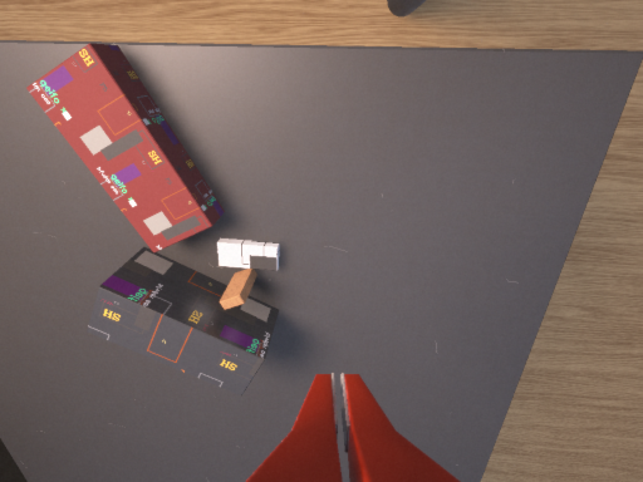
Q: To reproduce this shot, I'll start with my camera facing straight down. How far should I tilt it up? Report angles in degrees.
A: About 27 deg
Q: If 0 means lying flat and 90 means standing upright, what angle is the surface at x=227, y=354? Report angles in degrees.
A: About 0 deg
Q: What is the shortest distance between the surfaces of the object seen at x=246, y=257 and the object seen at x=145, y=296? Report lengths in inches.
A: About 1 in
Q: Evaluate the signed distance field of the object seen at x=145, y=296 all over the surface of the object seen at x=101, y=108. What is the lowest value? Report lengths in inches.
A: About 1 in
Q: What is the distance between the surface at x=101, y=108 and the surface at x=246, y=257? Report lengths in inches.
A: About 7 in
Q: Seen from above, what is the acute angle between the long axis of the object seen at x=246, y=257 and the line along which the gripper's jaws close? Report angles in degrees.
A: About 2 deg
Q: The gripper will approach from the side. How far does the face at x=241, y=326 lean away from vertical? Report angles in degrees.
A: About 0 deg
